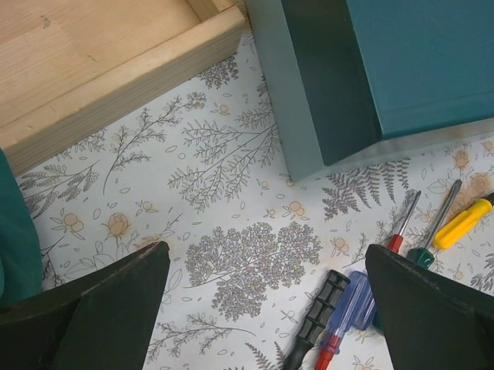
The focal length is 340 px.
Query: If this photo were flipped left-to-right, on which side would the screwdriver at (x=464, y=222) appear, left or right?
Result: Left
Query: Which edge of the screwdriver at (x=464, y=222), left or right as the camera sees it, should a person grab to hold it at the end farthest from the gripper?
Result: Right
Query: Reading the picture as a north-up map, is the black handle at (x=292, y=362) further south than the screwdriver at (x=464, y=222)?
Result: Yes
